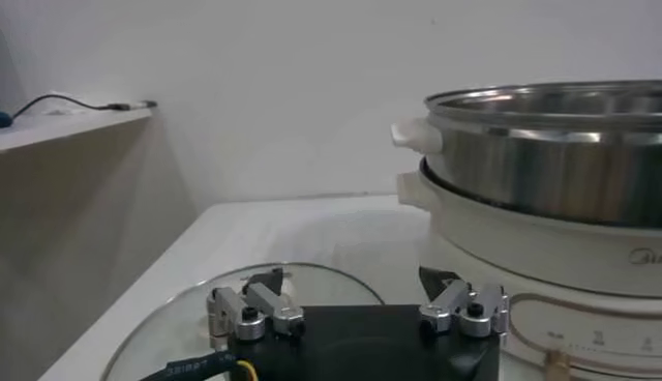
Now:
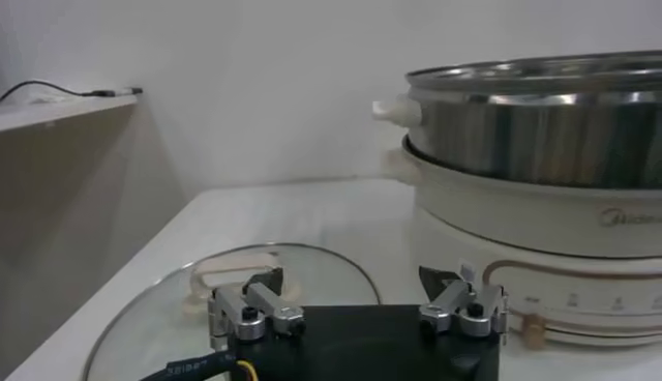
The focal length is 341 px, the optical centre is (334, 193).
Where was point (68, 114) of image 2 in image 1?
[85, 128]
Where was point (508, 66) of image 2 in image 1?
[528, 90]
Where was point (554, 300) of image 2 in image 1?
[579, 337]
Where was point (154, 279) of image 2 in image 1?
[166, 296]
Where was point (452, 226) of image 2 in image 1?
[472, 255]
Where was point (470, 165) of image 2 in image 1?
[493, 196]
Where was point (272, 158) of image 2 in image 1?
[283, 173]
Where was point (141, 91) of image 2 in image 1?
[155, 104]
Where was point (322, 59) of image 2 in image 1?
[335, 77]
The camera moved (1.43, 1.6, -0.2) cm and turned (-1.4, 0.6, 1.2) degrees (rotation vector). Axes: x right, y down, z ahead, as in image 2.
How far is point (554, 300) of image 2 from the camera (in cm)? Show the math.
Same point in image 1: (579, 337)
Lens distortion: small
Corrected for the turn = (579, 337) rotated by (1.4, -0.6, -1.2) degrees = (574, 321)
Disparity in y = 321 - 300 = 21 px
Pixels from centre = 321 - 193 = 128 px
Depth = (focal length * move down - pixels from centre * move ahead) / disparity = (341 * 1.6 - 128 * (-0.2)) / 21 = (545.6 - (-25.6)) / 21 = 571.2 / 21 = 27.2 cm
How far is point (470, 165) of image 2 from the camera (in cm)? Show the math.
Same point in image 1: (493, 196)
Lens distortion: small
Corrected for the turn = (493, 196) rotated by (1.4, -0.6, -1.2) degrees = (489, 184)
Disparity in x = 489 - 470 = 19 px
Pixels from centre = 489 - 334 = 155 px
Depth = (focal length * move right - pixels from centre * move ahead) / disparity = (341 * 1.43 - 155 * (-0.2)) / 19 = (487.63 - (-31)) / 19 = 518.63 / 19 = 27.3 cm
